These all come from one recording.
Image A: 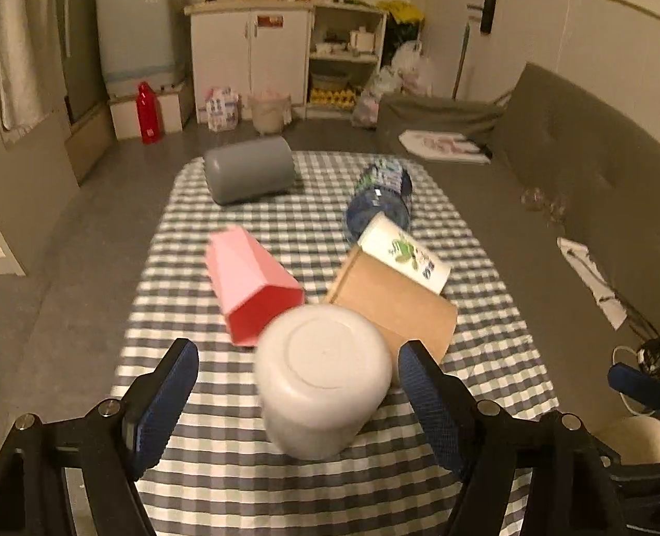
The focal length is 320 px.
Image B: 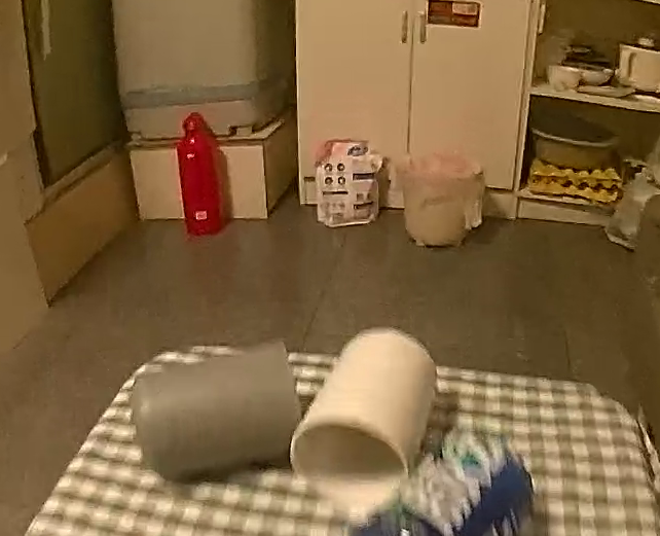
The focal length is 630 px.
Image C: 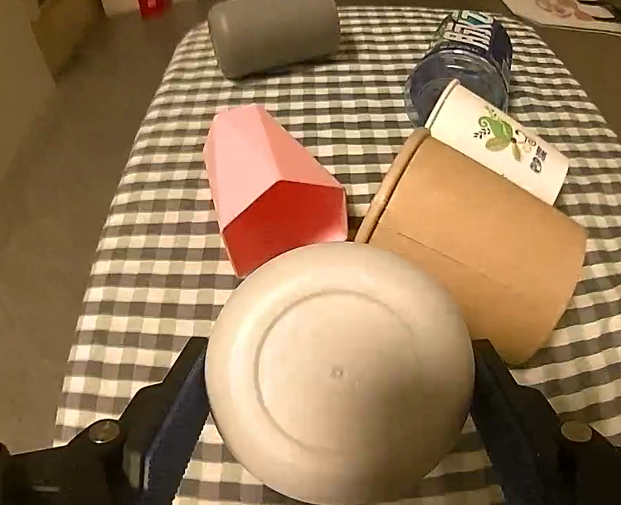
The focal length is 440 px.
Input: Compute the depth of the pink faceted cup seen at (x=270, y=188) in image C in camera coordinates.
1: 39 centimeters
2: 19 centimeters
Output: 2: 19 centimeters
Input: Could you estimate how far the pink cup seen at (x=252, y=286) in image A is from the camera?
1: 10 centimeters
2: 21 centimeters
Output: 2: 21 centimeters
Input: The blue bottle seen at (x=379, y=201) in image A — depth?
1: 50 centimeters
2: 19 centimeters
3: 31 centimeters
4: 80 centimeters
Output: 3: 31 centimeters
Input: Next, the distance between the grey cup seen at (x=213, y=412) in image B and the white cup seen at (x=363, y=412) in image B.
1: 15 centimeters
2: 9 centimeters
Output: 2: 9 centimeters
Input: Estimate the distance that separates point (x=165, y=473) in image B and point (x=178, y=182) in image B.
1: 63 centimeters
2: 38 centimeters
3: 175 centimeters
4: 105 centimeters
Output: 3: 175 centimeters
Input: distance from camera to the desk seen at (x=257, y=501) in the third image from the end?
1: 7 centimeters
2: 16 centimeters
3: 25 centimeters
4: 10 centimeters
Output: 2: 16 centimeters
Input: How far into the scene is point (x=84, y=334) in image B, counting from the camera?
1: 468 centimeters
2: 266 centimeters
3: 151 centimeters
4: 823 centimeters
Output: 3: 151 centimeters
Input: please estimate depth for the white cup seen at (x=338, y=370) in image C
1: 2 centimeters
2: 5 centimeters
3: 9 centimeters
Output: 3: 9 centimeters
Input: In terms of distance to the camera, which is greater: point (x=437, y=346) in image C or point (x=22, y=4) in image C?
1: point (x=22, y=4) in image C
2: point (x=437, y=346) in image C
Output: 1: point (x=22, y=4) in image C
